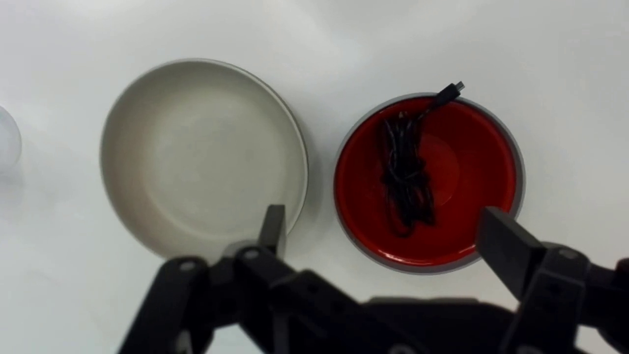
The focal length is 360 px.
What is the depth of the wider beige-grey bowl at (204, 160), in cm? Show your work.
Physical span ≈ 20.3 cm
Edge pixels: (163, 65), (236, 241)
Apparent span = √((236 - 163)² + (241 - 65)²) = 191 px
Depth = focal length · physical span / apparent span = 360 · 20.3 / 191 = 38.3 cm
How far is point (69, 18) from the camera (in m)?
0.40
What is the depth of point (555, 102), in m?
0.38
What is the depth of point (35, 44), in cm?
40.6
